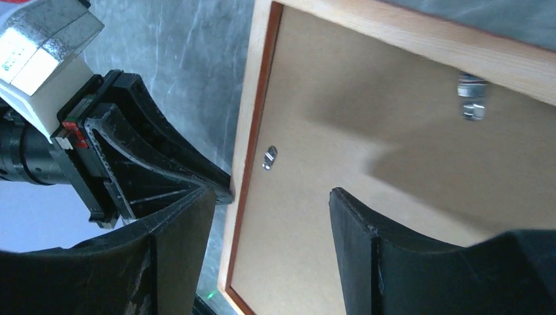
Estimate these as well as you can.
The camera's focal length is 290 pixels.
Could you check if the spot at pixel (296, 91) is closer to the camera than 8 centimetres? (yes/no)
no
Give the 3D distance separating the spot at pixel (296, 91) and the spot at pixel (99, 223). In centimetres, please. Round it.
about 18 centimetres
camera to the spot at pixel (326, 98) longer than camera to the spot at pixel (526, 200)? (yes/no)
yes
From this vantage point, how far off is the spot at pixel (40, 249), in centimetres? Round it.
about 53 centimetres
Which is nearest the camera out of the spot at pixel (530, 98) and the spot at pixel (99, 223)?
the spot at pixel (530, 98)
